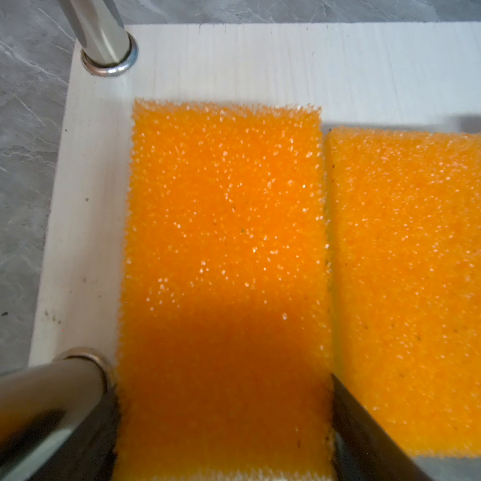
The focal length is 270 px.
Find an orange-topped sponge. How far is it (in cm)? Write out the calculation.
Location: (225, 348)
Edges: (122, 290), (328, 290)
Span in pixels = 328 - 122 = 206 px
Physical span ≈ 6.8 cm
Depth = focal length × physical span / span in pixels = 270 × 6.8 / 206 = 8.9 cm
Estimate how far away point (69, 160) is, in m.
0.13
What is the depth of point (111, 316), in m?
0.12
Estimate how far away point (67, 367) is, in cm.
9.3
